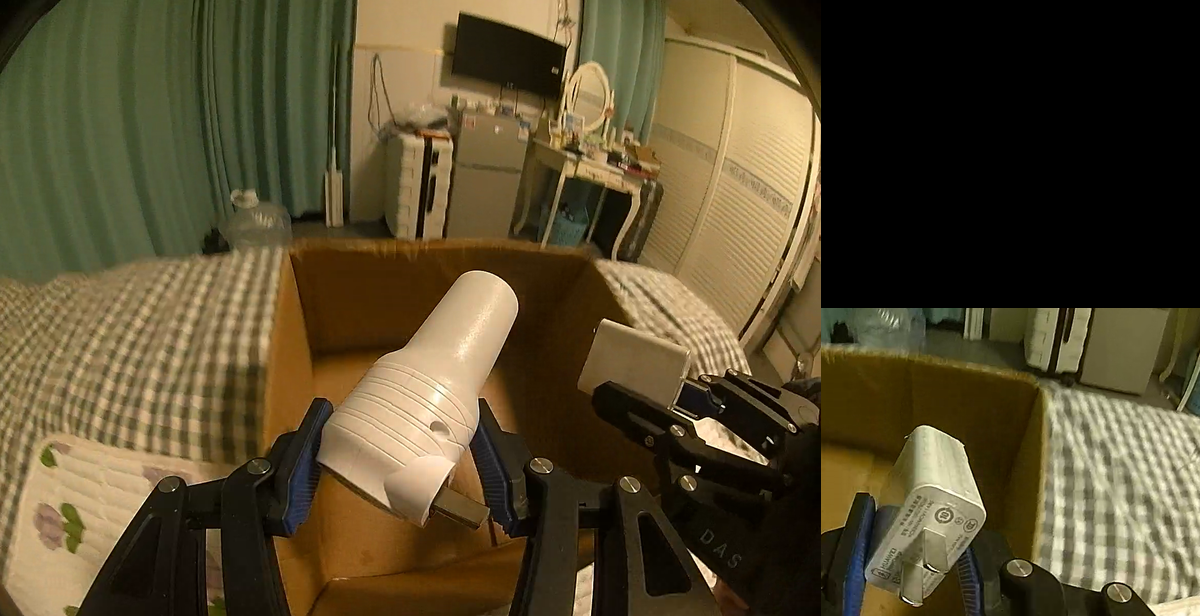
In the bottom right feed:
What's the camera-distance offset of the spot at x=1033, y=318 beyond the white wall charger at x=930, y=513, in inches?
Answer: 54.7
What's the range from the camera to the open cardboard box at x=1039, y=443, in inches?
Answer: 6.9
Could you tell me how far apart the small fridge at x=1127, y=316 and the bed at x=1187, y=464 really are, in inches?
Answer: 51.8
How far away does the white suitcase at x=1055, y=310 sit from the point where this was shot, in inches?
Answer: 55.3
